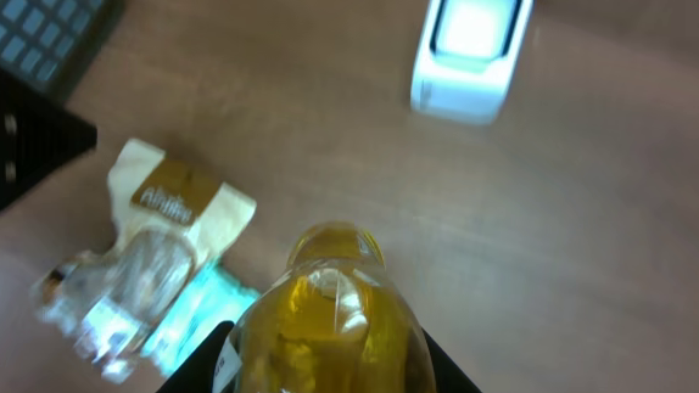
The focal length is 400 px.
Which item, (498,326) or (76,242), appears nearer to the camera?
(498,326)

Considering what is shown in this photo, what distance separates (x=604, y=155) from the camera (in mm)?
400

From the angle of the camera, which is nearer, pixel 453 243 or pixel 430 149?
pixel 453 243

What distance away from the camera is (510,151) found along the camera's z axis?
41.1cm

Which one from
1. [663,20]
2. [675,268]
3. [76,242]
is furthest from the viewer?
[76,242]

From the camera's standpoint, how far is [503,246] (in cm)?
39.0

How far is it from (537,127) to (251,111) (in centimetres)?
31.2

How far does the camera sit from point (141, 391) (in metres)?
0.395

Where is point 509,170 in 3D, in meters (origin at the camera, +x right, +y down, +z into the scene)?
(0.162, -0.026, 0.407)

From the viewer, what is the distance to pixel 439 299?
1.260ft

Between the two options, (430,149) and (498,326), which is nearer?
(498,326)

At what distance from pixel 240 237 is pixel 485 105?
0.935ft

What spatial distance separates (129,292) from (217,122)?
0.687 feet

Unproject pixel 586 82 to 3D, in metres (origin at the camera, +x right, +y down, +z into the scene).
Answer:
(0.246, -0.119, 0.421)

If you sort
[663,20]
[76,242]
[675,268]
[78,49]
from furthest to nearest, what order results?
[78,49] → [76,242] → [663,20] → [675,268]

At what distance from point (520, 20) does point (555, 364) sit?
1.020ft

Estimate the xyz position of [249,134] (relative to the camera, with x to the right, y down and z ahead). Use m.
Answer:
(-0.116, -0.071, 0.451)

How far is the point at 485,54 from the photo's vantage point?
1.204ft

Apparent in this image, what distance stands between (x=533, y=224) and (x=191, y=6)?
489 mm

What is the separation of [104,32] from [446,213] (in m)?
0.494

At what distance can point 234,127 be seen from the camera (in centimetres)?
45.5

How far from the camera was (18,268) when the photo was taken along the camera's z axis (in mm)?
444

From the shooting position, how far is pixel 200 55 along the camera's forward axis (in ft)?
1.594
